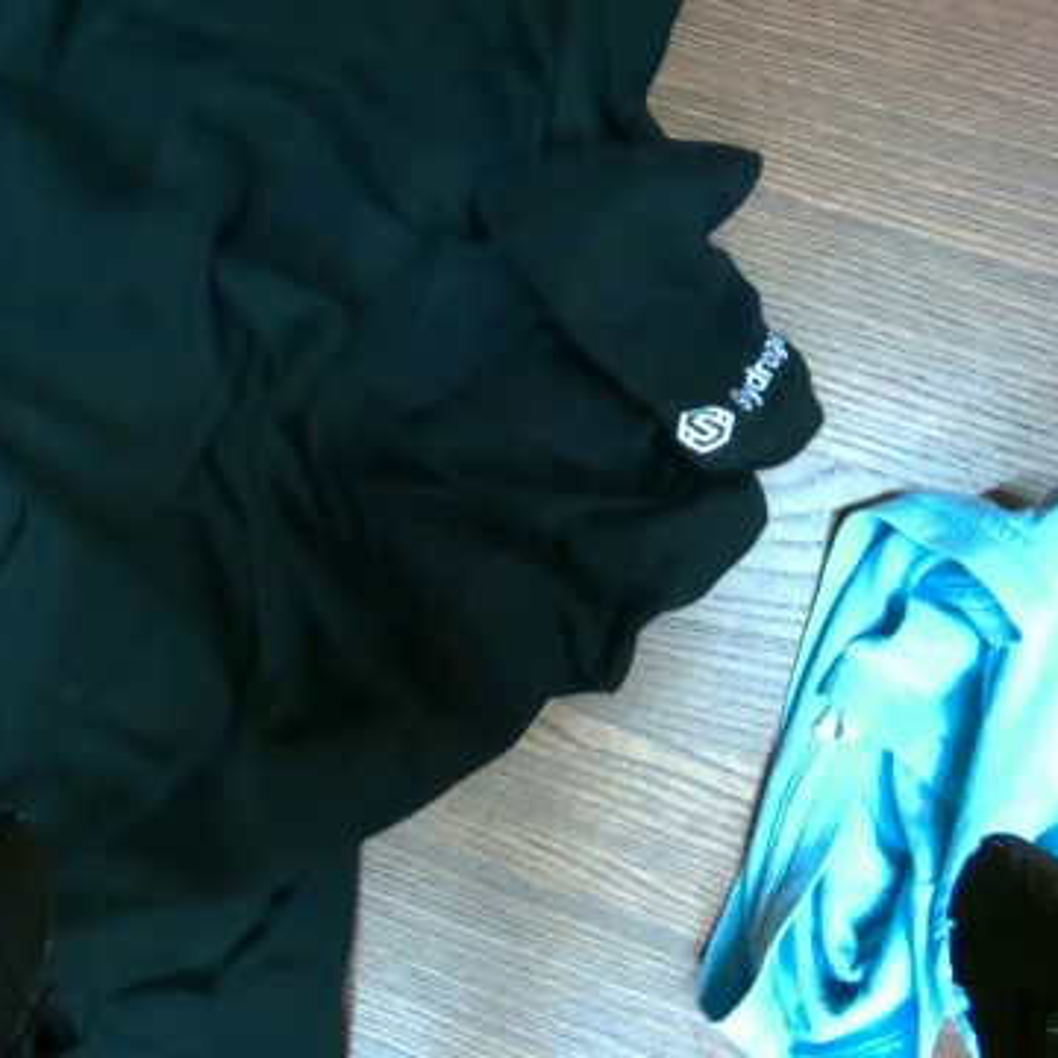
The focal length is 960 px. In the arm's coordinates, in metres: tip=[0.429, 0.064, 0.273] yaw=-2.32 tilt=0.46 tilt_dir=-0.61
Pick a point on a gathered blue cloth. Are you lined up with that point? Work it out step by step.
Gathered blue cloth: pixel (985, 721)
Spot straight below the gripper: (552, 627)
Gap right in the image: about 0.147 m
Gap up in the image: about -0.029 m
Image right, in the arm's axes = (cos(yaw), sin(yaw)) = (cos(-2.32), sin(-2.32)) = (-0.681, -0.732)
Image up, in the arm's axes = (-sin(yaw), cos(yaw)) = (0.732, -0.681)
Move = gap right * image right + gap up * image up = 0.147 * (-0.681, -0.732) + (-0.029) * (0.732, -0.681) = (-0.121, -0.088) m
Goal = tip + move = (0.429, 0.064) + (-0.121, -0.088) = (0.308, -0.024) m
Distance to move = sqrt((-0.121)^2 + (-0.088)^2) = 0.150 m
Lined up (within 0.02 m)? 0.150 >= 0.02, so no
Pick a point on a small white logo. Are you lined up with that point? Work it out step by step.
Small white logo: pixel (703, 427)
Spot straight below the gripper: (552, 627)
Gap right in the image: about 0.051 m
Gap up in the image: about 0.070 m
Image right, in the arm's axes = (cos(yaw), sin(yaw)) = (cos(-2.32), sin(-2.32)) = (-0.681, -0.732)
Image up, in the arm's axes = (-sin(yaw), cos(yaw)) = (0.732, -0.681)
Move = gap right * image right + gap up * image up = 0.051 * (-0.681, -0.732) + 0.070 * (0.732, -0.681) = (0.017, -0.085) m
Goal = tip + move = (0.429, 0.064) + (0.017, -0.085) = (0.446, -0.021) m
Distance to move = sqrt(0.017^2 + (-0.085)^2) = 0.087 m
Lined up (within 0.02 m)? 0.087 >= 0.02, so no
